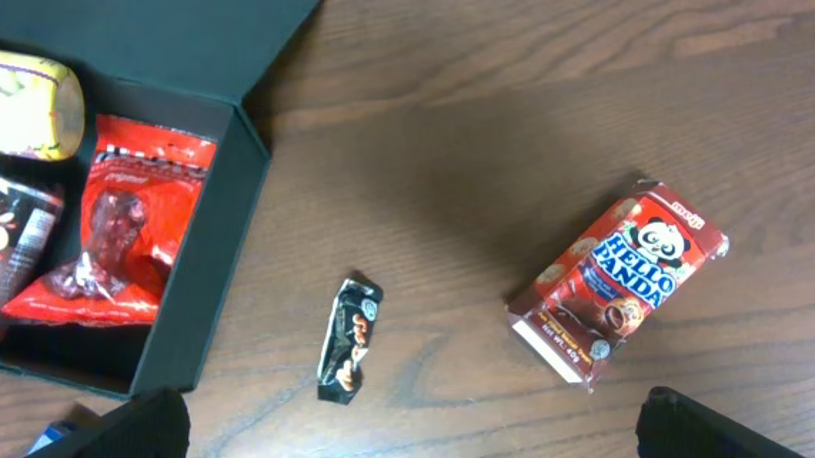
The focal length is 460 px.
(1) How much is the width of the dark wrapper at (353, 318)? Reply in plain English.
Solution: About 0.031 m, judging by the image.
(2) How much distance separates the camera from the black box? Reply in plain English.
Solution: Depth: 0.290 m.
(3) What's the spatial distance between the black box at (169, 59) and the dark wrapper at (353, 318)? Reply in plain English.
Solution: Just about 0.203 m.
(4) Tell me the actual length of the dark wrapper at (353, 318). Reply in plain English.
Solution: Around 0.084 m, longest side.
